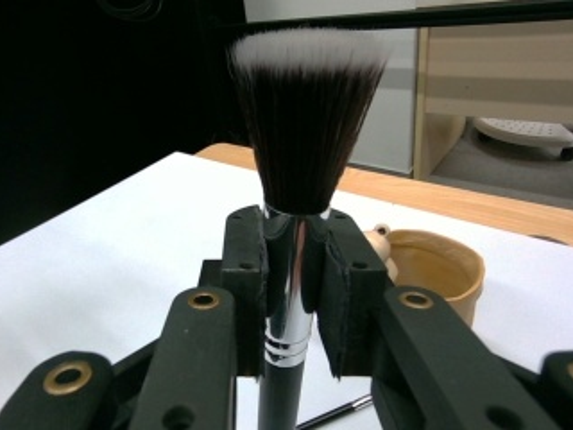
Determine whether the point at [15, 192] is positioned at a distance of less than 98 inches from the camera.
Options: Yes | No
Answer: Yes
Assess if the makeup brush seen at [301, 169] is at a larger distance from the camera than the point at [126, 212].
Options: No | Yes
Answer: No
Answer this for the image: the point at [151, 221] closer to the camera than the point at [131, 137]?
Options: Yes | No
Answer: Yes
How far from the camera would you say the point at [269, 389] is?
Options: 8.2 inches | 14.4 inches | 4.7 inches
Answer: 4.7 inches
